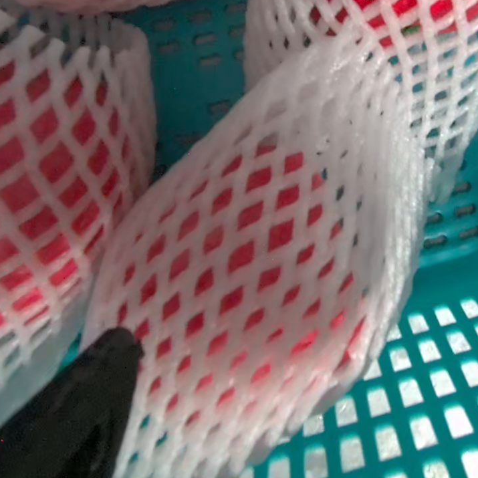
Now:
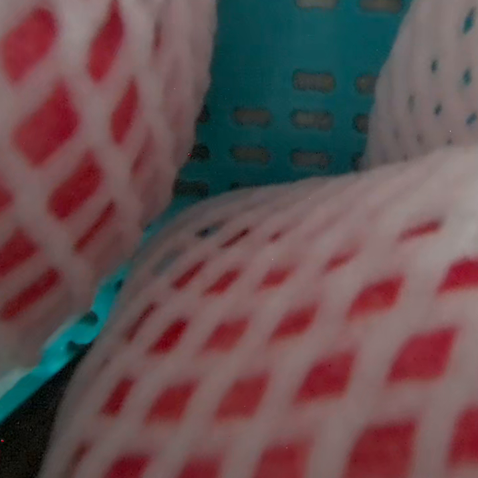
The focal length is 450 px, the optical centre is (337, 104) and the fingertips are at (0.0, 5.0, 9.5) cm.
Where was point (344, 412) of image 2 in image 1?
[232, 209]
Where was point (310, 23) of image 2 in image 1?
[209, 74]
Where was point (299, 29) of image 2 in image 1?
[205, 79]
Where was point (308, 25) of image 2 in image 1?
[209, 75]
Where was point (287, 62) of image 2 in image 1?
[202, 100]
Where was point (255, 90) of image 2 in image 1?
[187, 122]
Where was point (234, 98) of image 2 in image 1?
[175, 130]
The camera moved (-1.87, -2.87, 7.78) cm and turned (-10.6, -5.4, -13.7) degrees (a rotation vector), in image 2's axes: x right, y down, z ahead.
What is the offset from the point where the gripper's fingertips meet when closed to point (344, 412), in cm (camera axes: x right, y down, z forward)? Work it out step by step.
Match in image 1: (232, 209)
Lens distortion: small
Without the rotation = (232, 209) rotated by (10.6, 5.4, 13.7) degrees = (266, 102)
Shift in y = 102 - 412 = -310 px
Pixels from centre = 102 - 104 = -2 px
Depth = (focal length * move down - pixels from centre * move ahead) / shift = (450 * (-2.87) - (-2) * 7.78) / (-310) = (-1291.5 - (-15.56)) / (-310) = -1275.94 / (-310) = 4.1 cm
Right of the camera: about 0.1 cm
Down from the camera: about 2.6 cm
Offset = (right, down, depth) - fingertips = (0.1, 2.6, 4.1) - (0.0, 5.0, 9.5) = (0.1, -2.4, -5.4) cm
Between the fingers? no
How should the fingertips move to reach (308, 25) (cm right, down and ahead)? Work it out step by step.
Match in image 1: (209, 75)
Lens distortion: small, but non-square pixels can throw off triangulation
Depth: about 10.5 cm
Right of the camera = (x - centre x) * depth / focal length = (308 - 337) * 10.5 / 450 = -0.7 cm
Down from the camera = (y - centre y) * depth / focal length = (25 - 104) * 10.5 / 450 = -1.8 cm
Offset = (right, down, depth) - fingertips = (-0.7, -1.8, 10.5) - (0.0, 5.0, 9.5) = (-0.7, -6.8, 1.0) cm
Between the fingers? no
